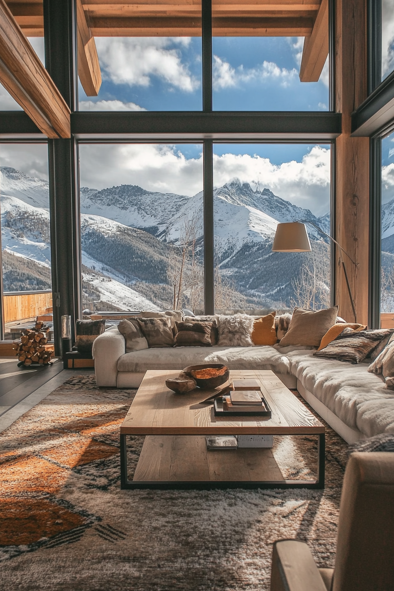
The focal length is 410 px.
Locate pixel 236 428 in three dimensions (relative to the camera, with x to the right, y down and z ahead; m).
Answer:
(0.19, 0.65, 2.04)

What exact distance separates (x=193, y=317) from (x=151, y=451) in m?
2.49

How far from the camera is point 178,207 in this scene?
594cm

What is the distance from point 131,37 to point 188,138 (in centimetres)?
161

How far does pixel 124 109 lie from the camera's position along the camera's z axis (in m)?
5.74

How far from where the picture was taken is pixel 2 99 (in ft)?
18.5

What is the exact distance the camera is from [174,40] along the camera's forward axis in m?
5.75

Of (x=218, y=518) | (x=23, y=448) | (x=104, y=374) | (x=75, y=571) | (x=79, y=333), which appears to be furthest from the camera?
(x=79, y=333)

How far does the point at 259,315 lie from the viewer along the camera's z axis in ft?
18.2

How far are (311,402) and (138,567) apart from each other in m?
2.22

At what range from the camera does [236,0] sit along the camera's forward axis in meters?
5.70

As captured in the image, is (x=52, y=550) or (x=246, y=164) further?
(x=246, y=164)

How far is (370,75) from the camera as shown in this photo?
5.26 metres

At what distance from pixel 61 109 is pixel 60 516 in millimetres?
4752

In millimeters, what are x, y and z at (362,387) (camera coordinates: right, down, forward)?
(1102, 611, 2770)

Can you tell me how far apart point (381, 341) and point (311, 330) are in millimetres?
909

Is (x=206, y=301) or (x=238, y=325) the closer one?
(x=238, y=325)

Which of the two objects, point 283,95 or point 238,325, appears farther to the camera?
point 283,95

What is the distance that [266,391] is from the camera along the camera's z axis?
2.69 m

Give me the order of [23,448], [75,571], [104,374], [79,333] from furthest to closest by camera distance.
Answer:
1. [79,333]
2. [104,374]
3. [23,448]
4. [75,571]

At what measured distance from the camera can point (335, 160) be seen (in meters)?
5.76

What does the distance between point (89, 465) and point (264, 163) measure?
476cm

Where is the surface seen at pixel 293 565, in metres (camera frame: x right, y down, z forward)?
(0.21, 0.58, 0.89)
